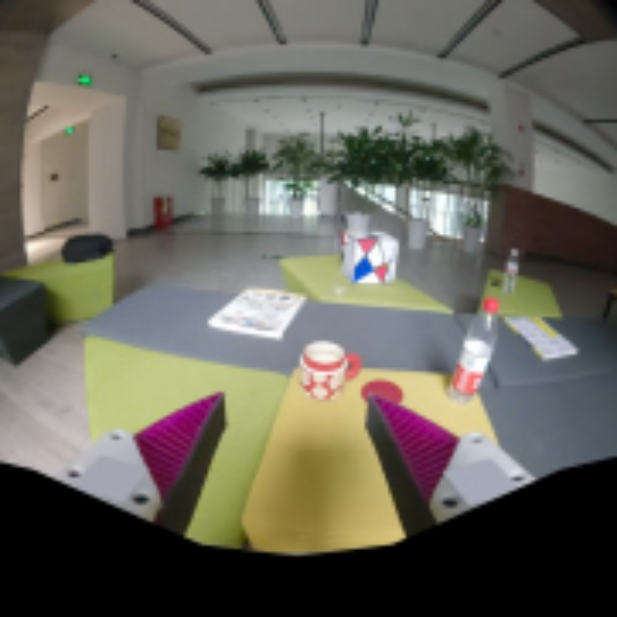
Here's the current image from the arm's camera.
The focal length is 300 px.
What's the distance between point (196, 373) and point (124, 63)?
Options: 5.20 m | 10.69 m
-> 5.20 m
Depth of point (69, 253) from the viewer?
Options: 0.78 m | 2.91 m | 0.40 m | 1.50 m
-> 1.50 m
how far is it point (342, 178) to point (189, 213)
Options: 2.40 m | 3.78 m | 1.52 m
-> 3.78 m
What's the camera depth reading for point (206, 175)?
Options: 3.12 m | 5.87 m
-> 5.87 m
